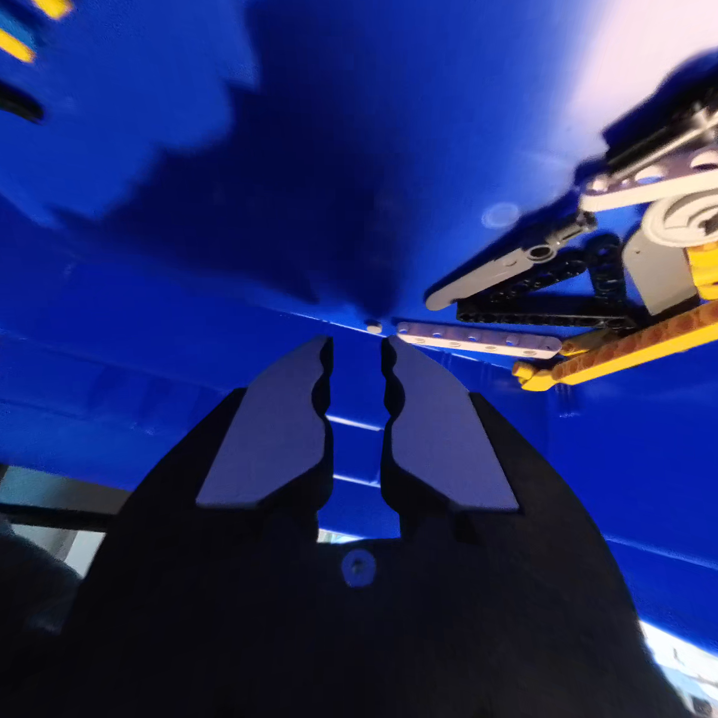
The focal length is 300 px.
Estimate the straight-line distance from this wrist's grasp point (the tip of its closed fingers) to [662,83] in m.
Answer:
0.113

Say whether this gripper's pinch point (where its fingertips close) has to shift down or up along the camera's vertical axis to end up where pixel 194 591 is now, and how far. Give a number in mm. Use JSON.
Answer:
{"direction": "down", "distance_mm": 45}

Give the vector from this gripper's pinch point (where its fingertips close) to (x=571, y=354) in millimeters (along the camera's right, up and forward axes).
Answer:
(92, -7, -15)

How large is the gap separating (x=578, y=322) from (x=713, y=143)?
62 millimetres

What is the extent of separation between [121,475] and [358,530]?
0.354ft

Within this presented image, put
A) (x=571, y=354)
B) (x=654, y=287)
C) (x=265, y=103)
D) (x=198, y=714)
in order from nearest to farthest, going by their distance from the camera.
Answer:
1. (x=198, y=714)
2. (x=265, y=103)
3. (x=654, y=287)
4. (x=571, y=354)

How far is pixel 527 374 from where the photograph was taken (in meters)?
0.153

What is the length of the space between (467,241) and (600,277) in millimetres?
41

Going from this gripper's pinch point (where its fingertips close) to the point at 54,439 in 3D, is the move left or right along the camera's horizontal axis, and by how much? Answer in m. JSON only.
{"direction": "left", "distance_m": 0.133}

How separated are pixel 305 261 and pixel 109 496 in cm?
60.8

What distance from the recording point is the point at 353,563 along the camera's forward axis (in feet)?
0.171

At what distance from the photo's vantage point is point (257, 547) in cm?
5.2

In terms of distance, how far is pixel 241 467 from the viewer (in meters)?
0.070

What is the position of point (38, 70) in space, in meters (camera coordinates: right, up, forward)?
(-0.076, 0.068, 0.072)

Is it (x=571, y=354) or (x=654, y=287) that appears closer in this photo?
(x=654, y=287)

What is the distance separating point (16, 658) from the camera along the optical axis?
0.526 ft

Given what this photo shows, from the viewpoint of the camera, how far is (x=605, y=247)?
0.268 ft

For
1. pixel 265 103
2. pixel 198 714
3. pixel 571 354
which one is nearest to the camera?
pixel 198 714

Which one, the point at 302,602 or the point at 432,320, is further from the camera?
the point at 432,320

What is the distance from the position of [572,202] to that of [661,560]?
0.125 meters

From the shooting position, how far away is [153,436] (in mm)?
137

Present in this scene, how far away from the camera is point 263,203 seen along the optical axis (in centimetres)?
9.5

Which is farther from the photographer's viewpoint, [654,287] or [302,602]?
[654,287]

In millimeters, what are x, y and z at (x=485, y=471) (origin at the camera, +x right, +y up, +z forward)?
(30, -26, 71)

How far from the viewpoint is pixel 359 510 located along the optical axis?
0.140 metres

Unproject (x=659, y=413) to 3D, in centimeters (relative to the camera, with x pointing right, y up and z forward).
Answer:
(11.7, -2.1, 11.7)

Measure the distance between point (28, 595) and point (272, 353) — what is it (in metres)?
0.250
